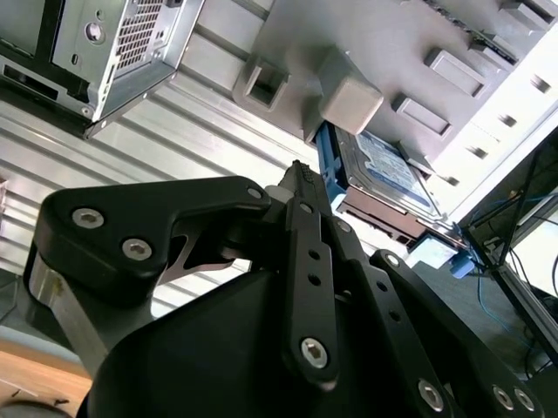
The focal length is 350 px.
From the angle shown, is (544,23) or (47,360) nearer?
(544,23)

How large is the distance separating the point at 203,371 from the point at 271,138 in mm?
319

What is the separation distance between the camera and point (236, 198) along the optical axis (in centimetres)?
11.0

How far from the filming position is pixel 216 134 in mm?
364

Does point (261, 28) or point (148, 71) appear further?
point (261, 28)

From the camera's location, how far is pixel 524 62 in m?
0.312

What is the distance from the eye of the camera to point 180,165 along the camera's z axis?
383 mm

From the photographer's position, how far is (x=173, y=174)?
390mm

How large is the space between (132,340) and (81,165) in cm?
38.7

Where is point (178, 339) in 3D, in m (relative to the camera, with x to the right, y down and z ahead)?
(-0.019, 0.025, 0.064)

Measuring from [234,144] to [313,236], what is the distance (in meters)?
0.278

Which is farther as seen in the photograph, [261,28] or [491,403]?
[261,28]

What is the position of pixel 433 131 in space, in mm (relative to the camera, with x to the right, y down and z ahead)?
(151, -72, 333)

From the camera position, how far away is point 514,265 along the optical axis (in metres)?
1.255

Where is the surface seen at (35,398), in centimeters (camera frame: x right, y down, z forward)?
(-61.8, 49.0, 87.0)

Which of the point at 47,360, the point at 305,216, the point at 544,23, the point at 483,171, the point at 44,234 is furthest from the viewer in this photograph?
the point at 47,360

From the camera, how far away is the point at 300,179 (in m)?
0.150

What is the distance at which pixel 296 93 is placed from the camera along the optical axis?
0.332 metres

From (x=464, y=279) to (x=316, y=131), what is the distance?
58.69 inches

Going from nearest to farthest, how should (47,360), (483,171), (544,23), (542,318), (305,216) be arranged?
(305,216) → (544,23) → (483,171) → (47,360) → (542,318)

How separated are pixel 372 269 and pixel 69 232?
0.263 feet

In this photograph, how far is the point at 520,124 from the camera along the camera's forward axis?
34.4 centimetres

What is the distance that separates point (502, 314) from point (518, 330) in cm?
15.2
